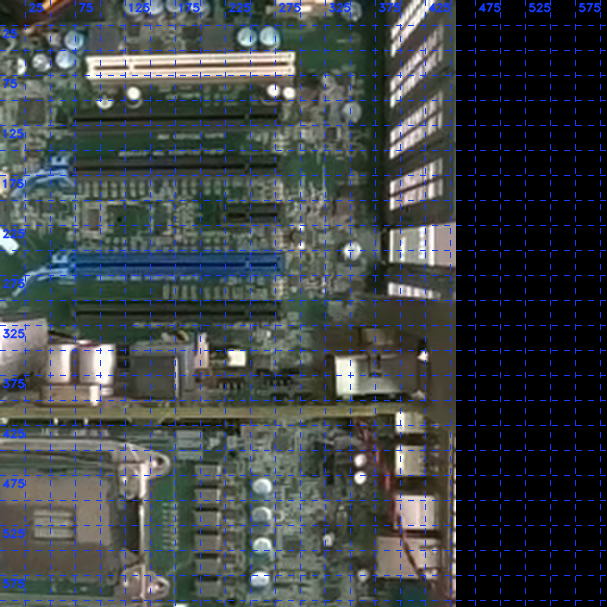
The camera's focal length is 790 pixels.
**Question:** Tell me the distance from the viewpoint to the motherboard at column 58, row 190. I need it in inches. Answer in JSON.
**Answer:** {"value_in": 13.2}

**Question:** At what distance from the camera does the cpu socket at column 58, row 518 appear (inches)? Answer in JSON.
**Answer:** {"value_in": 13.6}

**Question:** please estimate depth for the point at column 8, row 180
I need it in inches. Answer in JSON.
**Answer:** {"value_in": 13.2}

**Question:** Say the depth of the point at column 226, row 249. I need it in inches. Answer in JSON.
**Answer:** {"value_in": 13.3}

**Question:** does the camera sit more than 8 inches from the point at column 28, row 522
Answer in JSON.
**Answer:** {"value": true}

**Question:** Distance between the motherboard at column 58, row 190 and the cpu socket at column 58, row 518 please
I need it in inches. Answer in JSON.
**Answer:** {"value_in": 5.7}

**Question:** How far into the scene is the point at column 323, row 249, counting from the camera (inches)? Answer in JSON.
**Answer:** {"value_in": 13.3}

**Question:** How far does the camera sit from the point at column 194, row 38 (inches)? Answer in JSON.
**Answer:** {"value_in": 13.1}

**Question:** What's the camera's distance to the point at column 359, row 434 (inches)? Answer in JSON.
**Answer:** {"value_in": 13.0}

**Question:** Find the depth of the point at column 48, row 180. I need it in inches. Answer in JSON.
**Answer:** {"value_in": 13.2}

